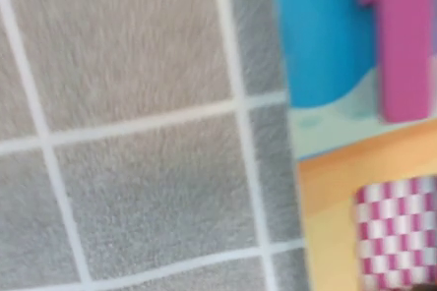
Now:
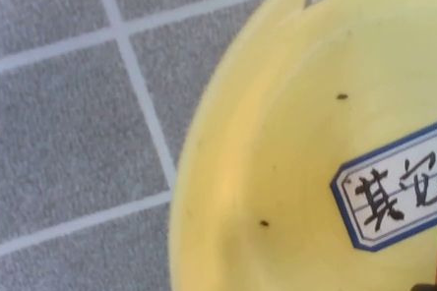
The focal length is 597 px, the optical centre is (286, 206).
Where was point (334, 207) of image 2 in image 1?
out of view
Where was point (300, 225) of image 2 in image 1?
out of view
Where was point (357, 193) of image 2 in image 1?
out of view
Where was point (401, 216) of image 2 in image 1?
out of view
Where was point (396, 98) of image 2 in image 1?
out of view
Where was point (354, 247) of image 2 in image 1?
out of view
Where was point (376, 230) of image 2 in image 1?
out of view
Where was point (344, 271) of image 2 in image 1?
out of view
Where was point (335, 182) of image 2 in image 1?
out of view
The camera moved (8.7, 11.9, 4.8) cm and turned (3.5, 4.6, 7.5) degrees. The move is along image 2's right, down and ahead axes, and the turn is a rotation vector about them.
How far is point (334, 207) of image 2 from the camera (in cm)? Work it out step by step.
Same point in image 1: out of view, so can't triangulate
Estimated depth ≈ 14.9 cm
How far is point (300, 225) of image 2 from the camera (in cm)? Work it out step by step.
Same point in image 1: out of view, so can't triangulate
Estimated depth ≈ 14.8 cm
